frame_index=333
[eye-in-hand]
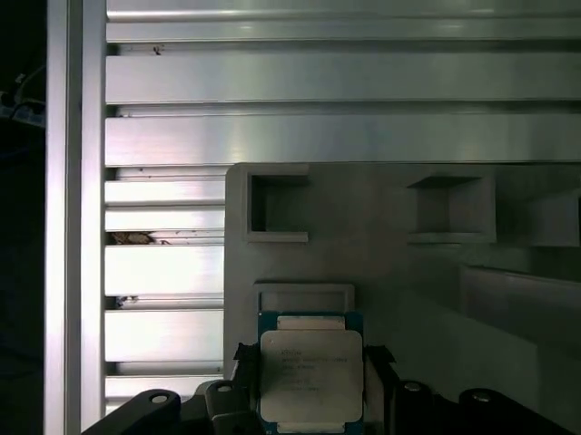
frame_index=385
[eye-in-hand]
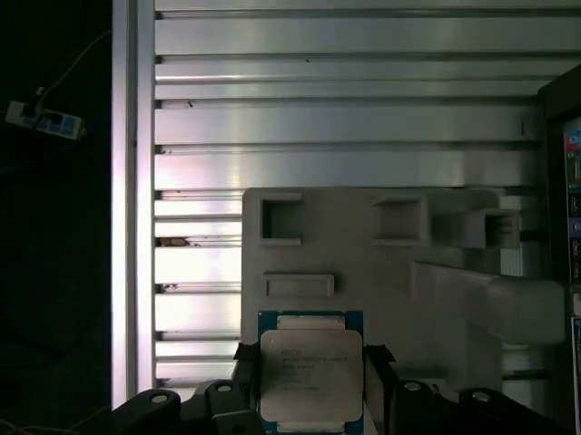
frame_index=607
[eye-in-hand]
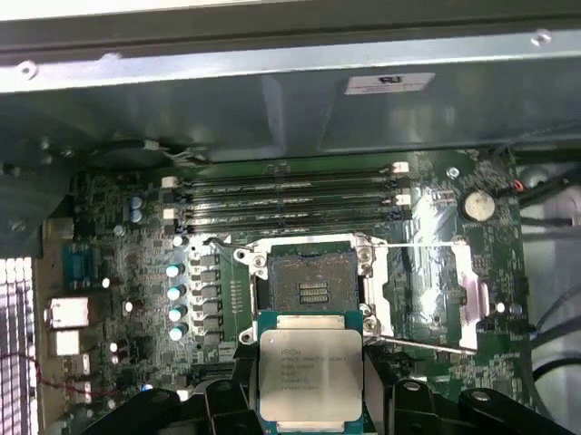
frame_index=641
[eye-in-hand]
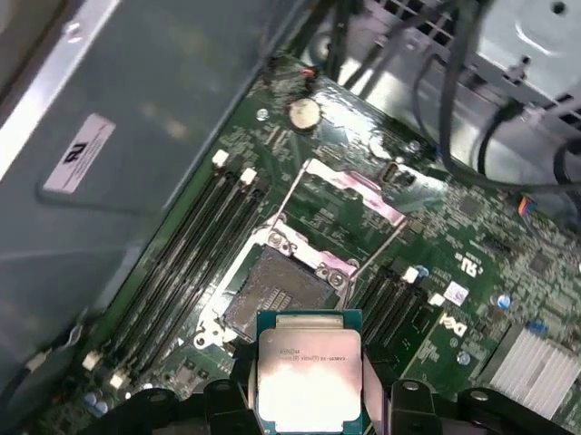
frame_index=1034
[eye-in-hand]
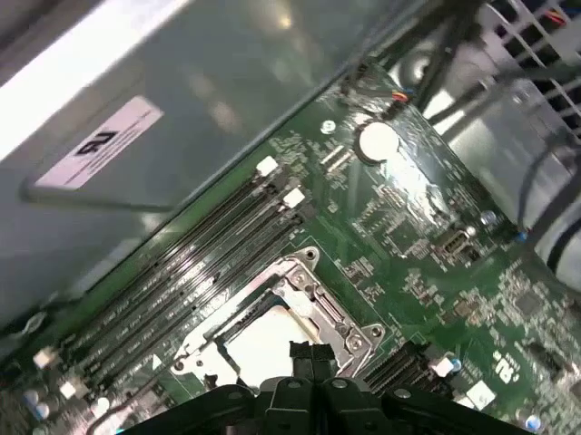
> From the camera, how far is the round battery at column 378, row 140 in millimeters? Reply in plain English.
The distance between the lens and the round battery at column 378, row 140 is 191 mm.
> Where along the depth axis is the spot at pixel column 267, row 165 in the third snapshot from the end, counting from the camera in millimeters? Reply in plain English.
In camera coordinates, the spot at pixel column 267, row 165 in the third snapshot from the end has a depth of 246 mm.
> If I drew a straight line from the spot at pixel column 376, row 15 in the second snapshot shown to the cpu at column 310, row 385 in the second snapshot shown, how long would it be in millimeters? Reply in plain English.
A straight line from the spot at pixel column 376, row 15 in the second snapshot shown to the cpu at column 310, row 385 in the second snapshot shown would be 310 mm long.
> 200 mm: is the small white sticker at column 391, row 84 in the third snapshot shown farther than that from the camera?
no
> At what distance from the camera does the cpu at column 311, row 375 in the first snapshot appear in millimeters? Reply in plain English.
The cpu at column 311, row 375 in the first snapshot lies at roughly 143 mm from the camera.
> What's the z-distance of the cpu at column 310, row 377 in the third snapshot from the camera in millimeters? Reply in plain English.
The depth of the cpu at column 310, row 377 in the third snapshot is 146 mm.
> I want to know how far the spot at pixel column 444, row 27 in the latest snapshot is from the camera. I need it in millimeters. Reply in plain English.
The spot at pixel column 444, row 27 in the latest snapshot has a depth from the camera of 209 mm.
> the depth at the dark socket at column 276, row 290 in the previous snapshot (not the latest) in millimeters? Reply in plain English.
The camera sees the dark socket at column 276, row 290 in the previous snapshot (not the latest) at a depth of 231 mm.
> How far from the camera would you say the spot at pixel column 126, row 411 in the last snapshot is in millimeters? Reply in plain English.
In camera coordinates, the spot at pixel column 126, row 411 in the last snapshot has a depth of 197 mm.
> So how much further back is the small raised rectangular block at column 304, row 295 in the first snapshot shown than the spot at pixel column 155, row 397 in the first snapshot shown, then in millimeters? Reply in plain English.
The depth gap between the spot at pixel column 155, row 397 in the first snapshot shown and the farther small raised rectangular block at column 304, row 295 in the first snapshot shown is 100 mm.
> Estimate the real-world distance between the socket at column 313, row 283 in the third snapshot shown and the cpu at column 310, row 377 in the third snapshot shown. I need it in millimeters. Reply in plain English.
distance from the socket at column 313, row 283 in the third snapshot shown to the cpu at column 310, row 377 in the third snapshot shown is roughly 96 mm
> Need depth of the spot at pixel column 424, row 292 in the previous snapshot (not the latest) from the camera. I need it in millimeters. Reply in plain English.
In camera coordinates, the spot at pixel column 424, row 292 in the previous snapshot (not the latest) has a depth of 227 mm.
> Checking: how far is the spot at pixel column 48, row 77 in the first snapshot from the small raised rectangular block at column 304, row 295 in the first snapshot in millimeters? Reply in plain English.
The 3D distance between the spot at pixel column 48, row 77 in the first snapshot and the small raised rectangular block at column 304, row 295 in the first snapshot comes to 209 mm.
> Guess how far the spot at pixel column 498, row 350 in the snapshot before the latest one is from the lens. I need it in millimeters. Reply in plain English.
Along the camera's viewing axis, the spot at pixel column 498, row 350 in the snapshot before the latest one is 230 mm out.
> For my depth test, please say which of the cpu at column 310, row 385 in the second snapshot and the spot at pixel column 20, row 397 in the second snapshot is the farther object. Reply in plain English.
Depth comparison of the cpu at column 310, row 385 in the second snapshot and the spot at pixel column 20, row 397 in the second snapshot: the farther is the spot at pixel column 20, row 397 in the second snapshot.
